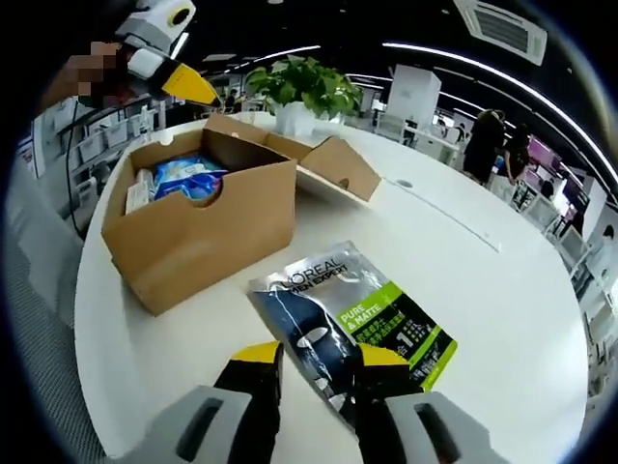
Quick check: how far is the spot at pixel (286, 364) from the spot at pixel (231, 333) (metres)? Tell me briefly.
0.047m or so.
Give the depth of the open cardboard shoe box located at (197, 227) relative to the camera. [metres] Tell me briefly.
Depth: 0.121m.
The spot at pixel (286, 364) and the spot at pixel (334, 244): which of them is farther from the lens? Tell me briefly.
The spot at pixel (334, 244) is more distant.
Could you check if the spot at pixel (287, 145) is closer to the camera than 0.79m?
Yes
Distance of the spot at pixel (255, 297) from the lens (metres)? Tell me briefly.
About 0.160m.
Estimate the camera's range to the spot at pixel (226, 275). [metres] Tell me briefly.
0.168m from the camera.
